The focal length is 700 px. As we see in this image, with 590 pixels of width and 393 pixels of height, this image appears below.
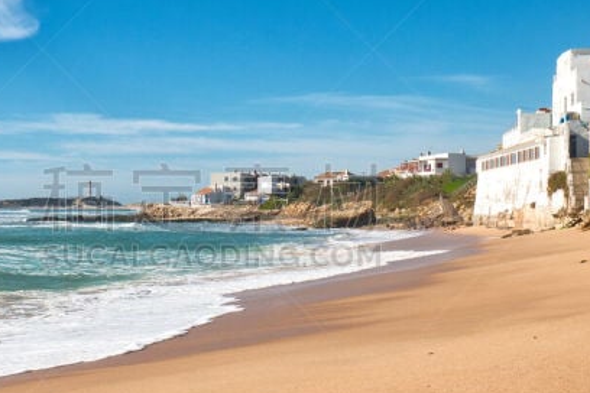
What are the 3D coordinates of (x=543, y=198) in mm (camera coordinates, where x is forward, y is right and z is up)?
(40778, 13609, -178)

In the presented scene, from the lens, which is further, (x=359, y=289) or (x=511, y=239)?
(x=511, y=239)

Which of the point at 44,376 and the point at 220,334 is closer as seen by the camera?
the point at 44,376

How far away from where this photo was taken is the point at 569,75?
49763mm

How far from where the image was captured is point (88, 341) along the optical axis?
9.15m

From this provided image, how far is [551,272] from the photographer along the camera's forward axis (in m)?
13.1

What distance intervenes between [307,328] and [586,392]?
5.45 m

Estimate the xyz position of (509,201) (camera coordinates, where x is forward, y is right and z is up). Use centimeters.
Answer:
(4767, 1384, -39)

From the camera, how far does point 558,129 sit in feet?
131

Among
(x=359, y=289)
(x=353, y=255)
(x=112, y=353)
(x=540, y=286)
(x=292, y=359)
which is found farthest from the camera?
(x=353, y=255)

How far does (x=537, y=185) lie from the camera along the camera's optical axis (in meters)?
42.0

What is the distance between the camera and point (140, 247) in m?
35.7

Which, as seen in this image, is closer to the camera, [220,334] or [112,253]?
[220,334]

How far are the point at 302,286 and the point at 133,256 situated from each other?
13865mm

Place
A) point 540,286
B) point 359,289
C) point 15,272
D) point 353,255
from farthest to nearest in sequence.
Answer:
point 353,255 → point 15,272 → point 359,289 → point 540,286

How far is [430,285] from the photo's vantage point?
1414 cm

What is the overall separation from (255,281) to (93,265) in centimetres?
771

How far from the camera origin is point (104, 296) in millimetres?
14217

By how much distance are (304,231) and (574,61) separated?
24767 mm

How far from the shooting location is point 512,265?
16741 millimetres

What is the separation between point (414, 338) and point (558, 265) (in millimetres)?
8005

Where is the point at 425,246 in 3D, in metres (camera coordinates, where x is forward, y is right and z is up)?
(32.99, 5.91, -2.33)

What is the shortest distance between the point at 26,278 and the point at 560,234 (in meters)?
19.4
